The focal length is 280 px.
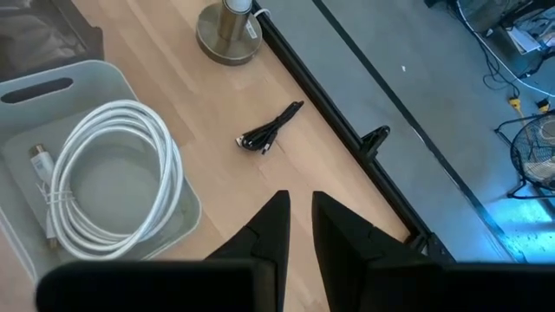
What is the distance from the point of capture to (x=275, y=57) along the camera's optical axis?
0.461 m

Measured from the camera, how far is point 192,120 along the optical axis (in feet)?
1.241

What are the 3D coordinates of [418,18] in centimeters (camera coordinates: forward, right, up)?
(223.0, 113.3, 108.8)

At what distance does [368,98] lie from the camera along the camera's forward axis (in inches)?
68.95

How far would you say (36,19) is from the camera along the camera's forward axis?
34.0 centimetres

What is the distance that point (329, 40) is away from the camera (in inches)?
69.87

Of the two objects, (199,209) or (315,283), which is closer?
(199,209)

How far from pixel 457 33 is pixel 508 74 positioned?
2.039ft

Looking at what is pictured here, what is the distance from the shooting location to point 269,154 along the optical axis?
1.329 ft

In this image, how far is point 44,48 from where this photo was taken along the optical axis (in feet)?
1.093

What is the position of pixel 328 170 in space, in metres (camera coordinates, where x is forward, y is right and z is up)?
(0.433, 0.080, -0.023)

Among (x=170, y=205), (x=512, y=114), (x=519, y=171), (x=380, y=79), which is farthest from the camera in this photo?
(x=512, y=114)

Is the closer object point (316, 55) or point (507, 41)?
point (316, 55)

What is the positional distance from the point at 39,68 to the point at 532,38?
136.70 inches

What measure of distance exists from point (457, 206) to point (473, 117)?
2.572ft

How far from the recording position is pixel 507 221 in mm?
1900

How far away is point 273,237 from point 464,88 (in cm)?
262.4

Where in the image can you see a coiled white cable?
(105,174)
